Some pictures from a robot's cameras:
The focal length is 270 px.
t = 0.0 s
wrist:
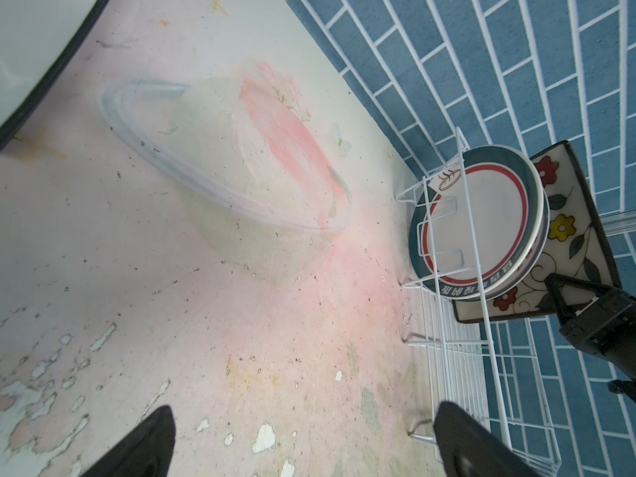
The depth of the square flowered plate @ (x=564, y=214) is 35.3 cm.
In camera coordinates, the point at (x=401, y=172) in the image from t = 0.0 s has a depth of 51.1 cm.
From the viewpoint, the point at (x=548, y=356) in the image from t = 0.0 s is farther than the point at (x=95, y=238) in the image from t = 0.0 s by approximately 46.8 cm.
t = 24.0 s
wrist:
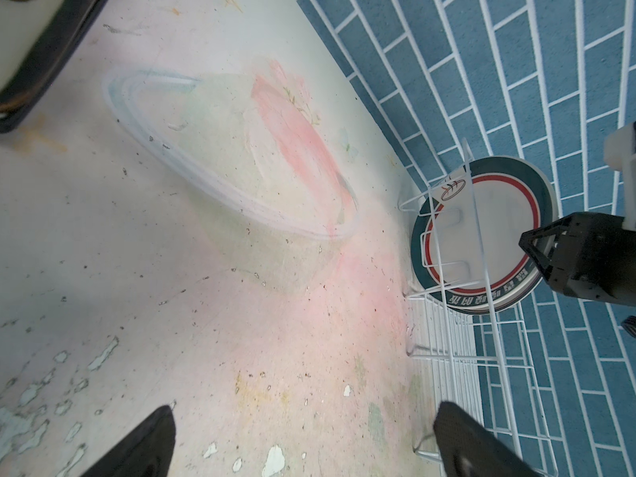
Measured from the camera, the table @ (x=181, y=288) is 16.1 cm away.
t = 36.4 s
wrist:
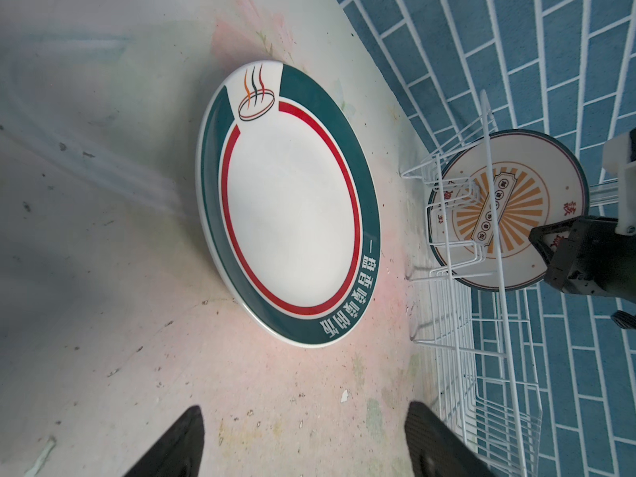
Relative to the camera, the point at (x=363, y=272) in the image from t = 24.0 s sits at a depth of 33.1 cm.
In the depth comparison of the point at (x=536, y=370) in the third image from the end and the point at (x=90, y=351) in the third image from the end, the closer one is the point at (x=90, y=351) in the third image from the end.
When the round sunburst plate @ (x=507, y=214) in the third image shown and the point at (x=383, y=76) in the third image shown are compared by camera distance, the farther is the point at (x=383, y=76) in the third image shown.
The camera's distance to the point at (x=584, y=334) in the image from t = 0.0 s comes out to 27.1 cm.
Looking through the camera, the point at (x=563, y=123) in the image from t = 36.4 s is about 47.6 cm away.
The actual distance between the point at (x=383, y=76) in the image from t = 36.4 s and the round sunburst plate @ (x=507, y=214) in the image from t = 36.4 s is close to 25.7 cm.
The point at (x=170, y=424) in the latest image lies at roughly 13.1 cm from the camera.
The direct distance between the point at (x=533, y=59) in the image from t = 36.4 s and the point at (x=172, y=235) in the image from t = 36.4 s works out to 49.4 cm.
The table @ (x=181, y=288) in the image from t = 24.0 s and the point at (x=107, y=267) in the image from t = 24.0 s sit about 4.0 cm from each other.
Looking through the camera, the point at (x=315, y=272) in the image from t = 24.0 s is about 26.2 cm away.
